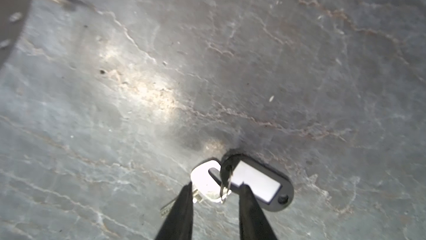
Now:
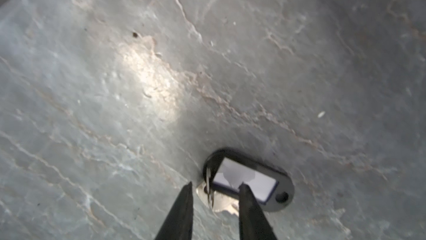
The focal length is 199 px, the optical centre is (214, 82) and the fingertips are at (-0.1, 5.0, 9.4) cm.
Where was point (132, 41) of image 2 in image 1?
[101, 77]
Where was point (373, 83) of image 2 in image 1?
[306, 62]
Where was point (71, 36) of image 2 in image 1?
[52, 85]
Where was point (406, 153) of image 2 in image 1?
[354, 113]
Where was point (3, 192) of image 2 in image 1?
[30, 227]
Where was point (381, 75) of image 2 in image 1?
[311, 53]
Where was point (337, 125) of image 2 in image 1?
[287, 104]
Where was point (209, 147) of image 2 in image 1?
[186, 148]
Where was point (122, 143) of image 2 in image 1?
[115, 162]
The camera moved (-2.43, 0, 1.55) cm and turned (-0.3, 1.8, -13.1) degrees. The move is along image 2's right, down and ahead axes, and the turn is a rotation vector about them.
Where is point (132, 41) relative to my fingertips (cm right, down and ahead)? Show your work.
Same point in image 1: (101, 77)
Lens distortion: small
Corrected for the turn = (101, 77) rotated by (0.3, -1.8, 13.1) degrees = (97, 49)
Disparity in x = 97 − 132 = -35 px
Pixels from centre = 97 − 214 = -117 px
Depth = (focal length × move right − pixels from centre × move ahead) / disparity = (199 × (-2.43) − (-117) × 1.55) / (-35) = (-483.57 − (-181.35)) / (-35) = -302.22 / (-35) = 8.6 cm
Right of the camera = (x − centre x) × depth / focal length = (132 − 214) × 8.6 / 199 = -3.5 cm
Down from the camera = (y − centre y) × depth / focal length = (41 − 82) × 8.6 / 199 = -1.8 cm
Offset = (right, down, depth) − fingertips = (-3.5, -1.8, 8.6) − (-0.1, 5.0, 9.4) = (-3.4, -6.8, -0.8) cm
If I closed now, would that point be between the fingertips? no
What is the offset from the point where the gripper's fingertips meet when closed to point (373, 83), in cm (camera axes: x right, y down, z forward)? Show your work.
Same point in image 1: (306, 62)
Lens distortion: small
Corrected for the turn = (306, 62) rotated by (0.3, -1.8, 13.1) degrees = (301, 82)
Disparity in x = 301 − 373 = -72 px
Pixels from centre = 301 − 214 = 87 px
Depth = (focal length × move right − pixels from centre × move ahead) / disparity = (199 × (-2.43) − 87 × 1.55) / (-72) = (-483.57 − 134.85) / (-72) = -618.42 / (-72) = 8.6 cm
Right of the camera = (x − centre x) × depth / focal length = (373 − 214) × 8.6 / 199 = 6.9 cm
Down from the camera = (y − centre y) × depth / focal length = (83 − 82) × 8.6 / 199 = 0.0 cm
Offset = (right, down, depth) − fingertips = (6.9, 0.0, 8.6) − (-0.1, 5.0, 9.4) = (7.0, -5.0, -0.8) cm
If I closed now, would that point be between the fingertips? no
